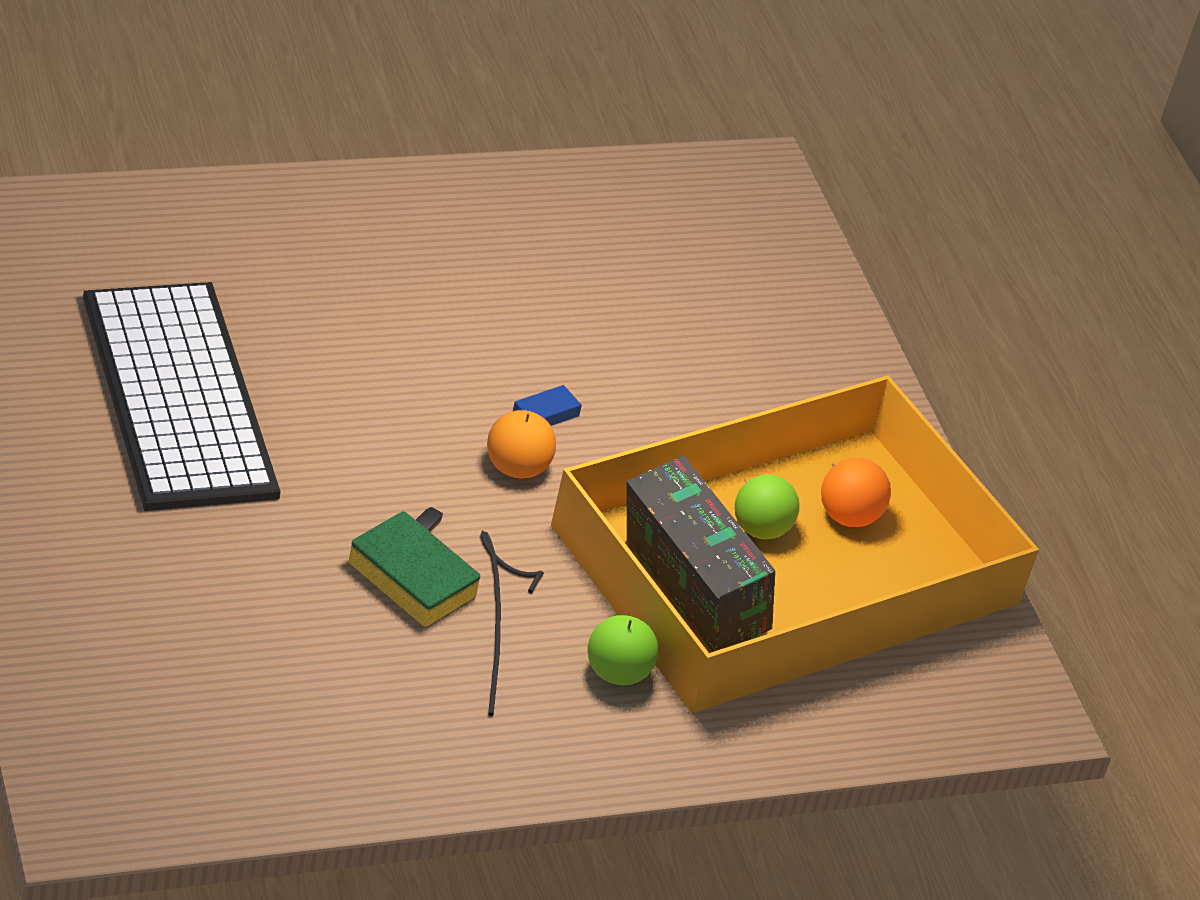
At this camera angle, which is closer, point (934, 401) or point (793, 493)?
point (793, 493)

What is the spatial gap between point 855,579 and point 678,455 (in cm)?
20.8

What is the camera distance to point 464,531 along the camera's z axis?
10.845 feet

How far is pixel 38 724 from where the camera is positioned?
3040 mm

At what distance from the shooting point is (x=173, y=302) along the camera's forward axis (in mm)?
3449

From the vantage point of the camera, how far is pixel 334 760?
10.068 feet

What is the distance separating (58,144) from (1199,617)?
1.60 m

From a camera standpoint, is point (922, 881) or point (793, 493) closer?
point (793, 493)

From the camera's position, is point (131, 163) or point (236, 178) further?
point (131, 163)

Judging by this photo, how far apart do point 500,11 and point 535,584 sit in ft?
6.14

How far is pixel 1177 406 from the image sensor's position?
180.91 inches

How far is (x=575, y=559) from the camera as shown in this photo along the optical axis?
3304 millimetres

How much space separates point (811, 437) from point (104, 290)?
716mm

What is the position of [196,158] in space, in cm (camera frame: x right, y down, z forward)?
(-53.6, -38.7, 461.8)

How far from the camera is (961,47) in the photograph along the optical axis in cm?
510.7

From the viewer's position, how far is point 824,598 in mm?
3319

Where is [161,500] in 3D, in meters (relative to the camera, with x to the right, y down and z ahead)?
(-0.409, 0.047, 3.247)
